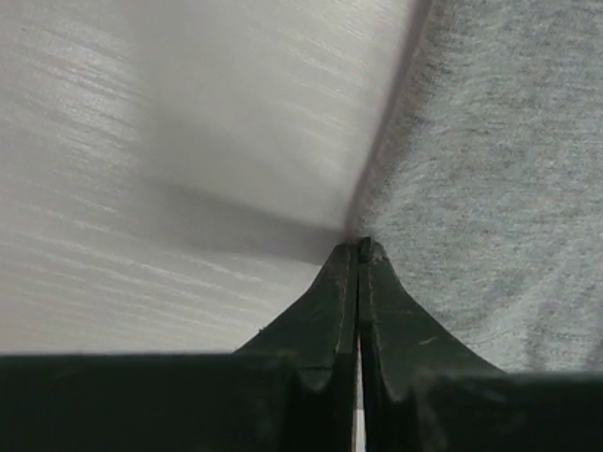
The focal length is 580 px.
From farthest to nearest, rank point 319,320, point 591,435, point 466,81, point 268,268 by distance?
point 268,268 → point 466,81 → point 319,320 → point 591,435

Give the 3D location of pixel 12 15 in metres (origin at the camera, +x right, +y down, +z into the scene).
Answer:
(-0.047, -0.035, 0.096)

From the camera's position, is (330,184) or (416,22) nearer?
(416,22)

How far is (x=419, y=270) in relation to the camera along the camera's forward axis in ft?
0.479

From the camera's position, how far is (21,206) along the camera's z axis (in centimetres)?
11.9

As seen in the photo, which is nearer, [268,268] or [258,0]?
[258,0]

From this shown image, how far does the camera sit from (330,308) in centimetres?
9.9

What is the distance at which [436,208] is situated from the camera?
5.35 inches

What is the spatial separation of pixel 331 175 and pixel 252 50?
3.4cm

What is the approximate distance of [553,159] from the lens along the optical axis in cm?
13.4

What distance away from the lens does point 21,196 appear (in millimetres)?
118

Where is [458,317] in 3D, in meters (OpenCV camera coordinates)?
(0.043, 0.025, 0.157)

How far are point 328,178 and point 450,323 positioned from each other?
5.9 cm

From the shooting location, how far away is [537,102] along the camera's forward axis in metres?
0.125

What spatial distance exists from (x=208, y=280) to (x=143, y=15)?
6.4 centimetres

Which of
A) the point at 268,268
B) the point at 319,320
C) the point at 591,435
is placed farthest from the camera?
the point at 268,268

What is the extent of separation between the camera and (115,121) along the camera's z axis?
0.111 m

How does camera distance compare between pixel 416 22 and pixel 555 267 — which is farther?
pixel 555 267

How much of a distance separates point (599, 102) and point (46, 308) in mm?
136

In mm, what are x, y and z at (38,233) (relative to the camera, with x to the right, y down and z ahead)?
(-54, 1, 124)

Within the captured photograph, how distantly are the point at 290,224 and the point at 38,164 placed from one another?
0.053 m

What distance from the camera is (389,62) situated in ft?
0.367

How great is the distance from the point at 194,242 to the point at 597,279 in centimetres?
11.4
